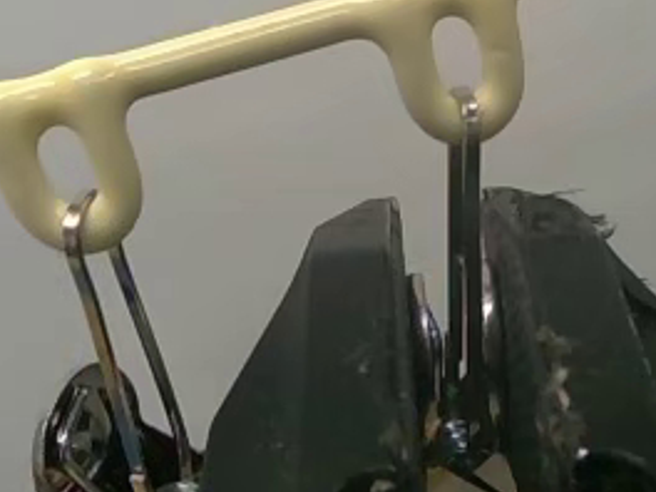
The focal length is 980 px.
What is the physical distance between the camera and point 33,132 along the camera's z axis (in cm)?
11.6

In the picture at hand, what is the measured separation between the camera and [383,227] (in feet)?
0.319

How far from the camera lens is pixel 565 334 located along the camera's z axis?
0.074 metres

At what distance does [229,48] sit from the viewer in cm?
11.6

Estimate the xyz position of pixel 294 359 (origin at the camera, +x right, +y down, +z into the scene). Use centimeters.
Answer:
(-0.2, 0.9, 7.7)

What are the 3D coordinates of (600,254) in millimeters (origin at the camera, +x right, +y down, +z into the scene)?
(23, 1, 83)

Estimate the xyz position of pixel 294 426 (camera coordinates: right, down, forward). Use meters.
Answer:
(-0.002, 0.013, 0.071)

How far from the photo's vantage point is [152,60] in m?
0.117

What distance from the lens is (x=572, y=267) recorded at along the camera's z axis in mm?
82

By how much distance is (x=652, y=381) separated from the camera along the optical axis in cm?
7.1

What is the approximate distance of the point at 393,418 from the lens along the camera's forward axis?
2.75 inches

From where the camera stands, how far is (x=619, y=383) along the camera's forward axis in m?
0.070
